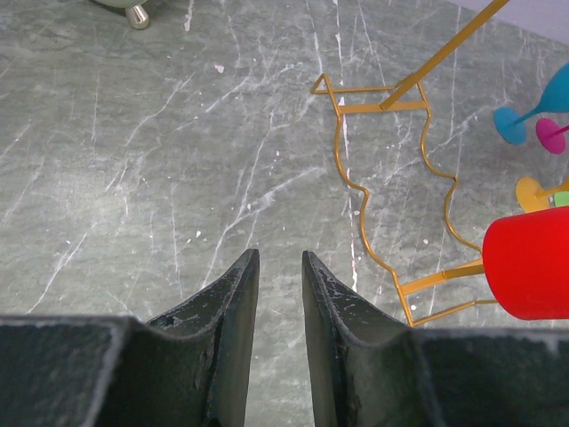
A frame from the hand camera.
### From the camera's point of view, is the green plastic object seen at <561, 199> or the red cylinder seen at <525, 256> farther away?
The green plastic object is farther.

